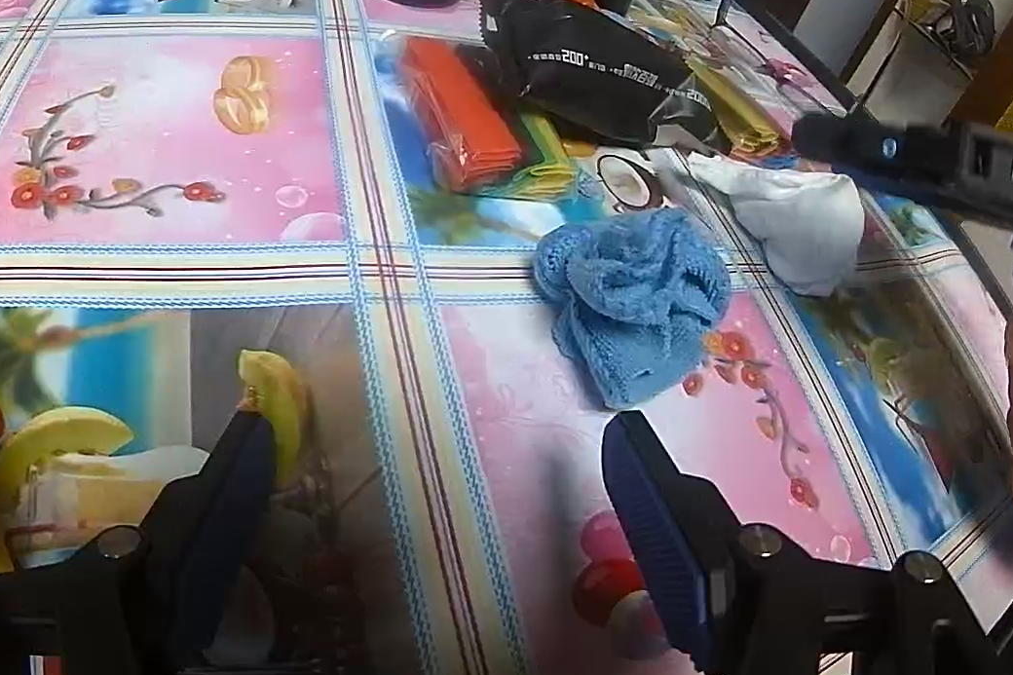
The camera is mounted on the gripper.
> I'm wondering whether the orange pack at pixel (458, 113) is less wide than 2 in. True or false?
true
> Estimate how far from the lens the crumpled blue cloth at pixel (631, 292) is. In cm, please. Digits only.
16.0
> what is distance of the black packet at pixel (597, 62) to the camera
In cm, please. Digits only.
21.8
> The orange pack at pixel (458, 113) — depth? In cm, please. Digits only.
20.9
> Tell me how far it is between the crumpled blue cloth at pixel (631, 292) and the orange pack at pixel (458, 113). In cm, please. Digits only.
9.1
